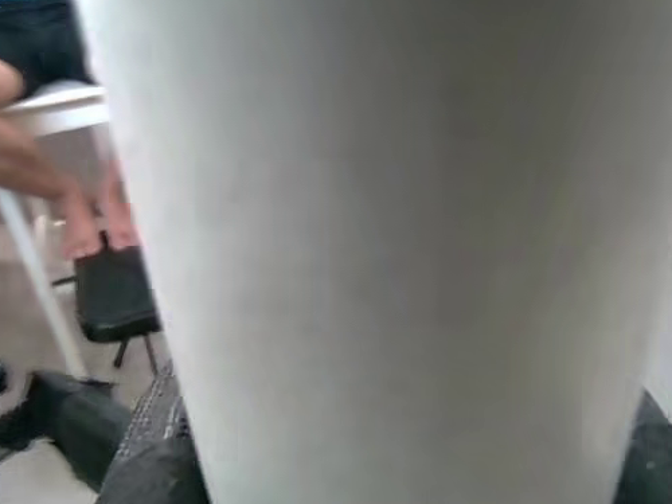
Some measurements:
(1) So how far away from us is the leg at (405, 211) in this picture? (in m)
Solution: ~0.046 m
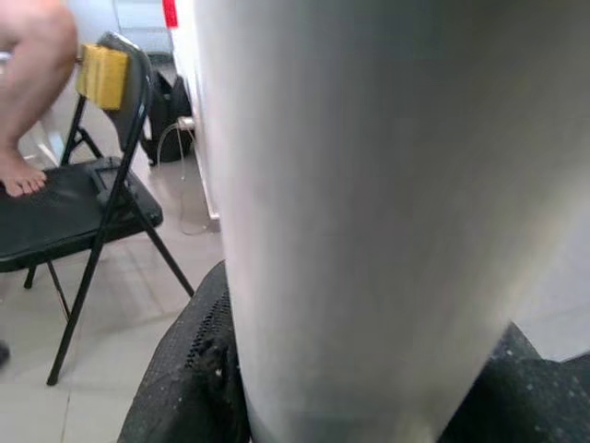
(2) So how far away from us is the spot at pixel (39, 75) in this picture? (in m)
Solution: ~0.880 m
